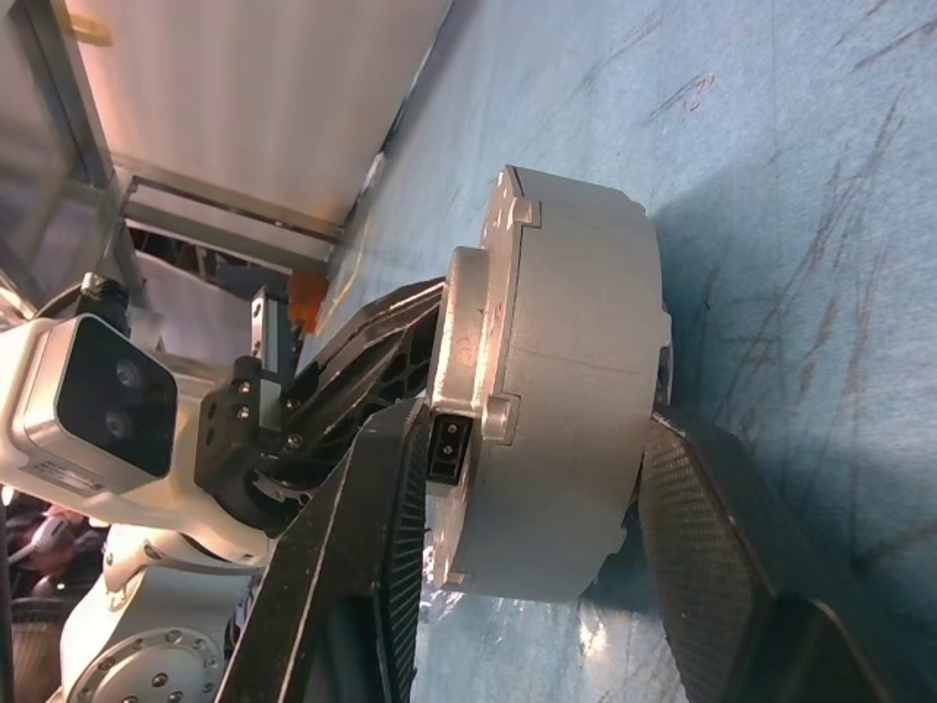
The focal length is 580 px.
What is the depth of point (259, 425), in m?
0.17
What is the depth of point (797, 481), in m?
0.09
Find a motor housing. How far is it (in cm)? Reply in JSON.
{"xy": [564, 397], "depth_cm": 9.3}
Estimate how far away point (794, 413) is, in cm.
9.8
